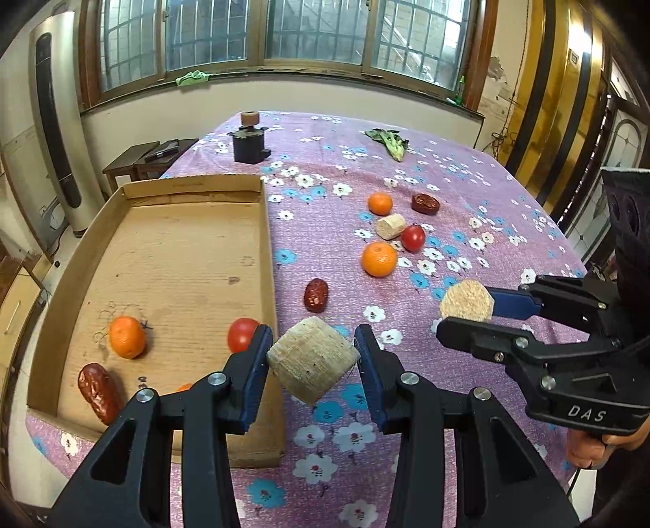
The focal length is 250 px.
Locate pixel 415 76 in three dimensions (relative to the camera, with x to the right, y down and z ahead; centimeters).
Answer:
(65.6, -120.8, 114.7)

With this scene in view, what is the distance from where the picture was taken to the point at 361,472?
12.0 centimetres

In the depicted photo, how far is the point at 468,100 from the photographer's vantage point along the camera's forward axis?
1.017m

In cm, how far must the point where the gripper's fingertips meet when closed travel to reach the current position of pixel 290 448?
8.8

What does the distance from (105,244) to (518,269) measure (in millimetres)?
529

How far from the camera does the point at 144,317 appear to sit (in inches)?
7.03

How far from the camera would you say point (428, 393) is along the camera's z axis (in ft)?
0.222

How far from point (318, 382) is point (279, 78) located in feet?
4.716

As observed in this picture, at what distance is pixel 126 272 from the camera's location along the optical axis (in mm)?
206

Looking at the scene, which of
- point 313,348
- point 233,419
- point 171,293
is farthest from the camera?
point 171,293

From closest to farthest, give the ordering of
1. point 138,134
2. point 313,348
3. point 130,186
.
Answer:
point 313,348 → point 130,186 → point 138,134

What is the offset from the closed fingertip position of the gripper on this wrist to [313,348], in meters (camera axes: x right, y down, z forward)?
(0.001, -0.002, -0.034)

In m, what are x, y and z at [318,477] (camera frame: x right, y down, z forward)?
(0.004, 0.135, 0.118)

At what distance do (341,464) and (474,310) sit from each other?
12.7 cm

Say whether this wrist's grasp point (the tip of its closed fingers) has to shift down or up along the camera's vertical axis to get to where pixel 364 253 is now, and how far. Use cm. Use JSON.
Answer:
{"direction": "up", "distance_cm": 4.7}

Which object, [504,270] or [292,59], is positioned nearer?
[504,270]

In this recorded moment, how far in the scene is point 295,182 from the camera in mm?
361

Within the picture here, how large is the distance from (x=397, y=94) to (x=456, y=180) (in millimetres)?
991

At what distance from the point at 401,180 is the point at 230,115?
123.2 cm

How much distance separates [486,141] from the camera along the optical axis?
1.180 metres

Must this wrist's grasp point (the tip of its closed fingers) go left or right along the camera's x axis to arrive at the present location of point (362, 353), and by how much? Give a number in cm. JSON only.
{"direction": "right", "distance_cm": 2.1}

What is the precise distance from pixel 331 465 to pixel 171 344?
0.148 m

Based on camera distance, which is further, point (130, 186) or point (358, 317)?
point (130, 186)

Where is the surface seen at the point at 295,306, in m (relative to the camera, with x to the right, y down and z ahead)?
(-0.015, 0.035, 0.218)

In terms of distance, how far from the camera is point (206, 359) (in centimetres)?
16.7

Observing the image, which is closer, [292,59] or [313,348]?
[313,348]

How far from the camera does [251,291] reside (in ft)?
0.724
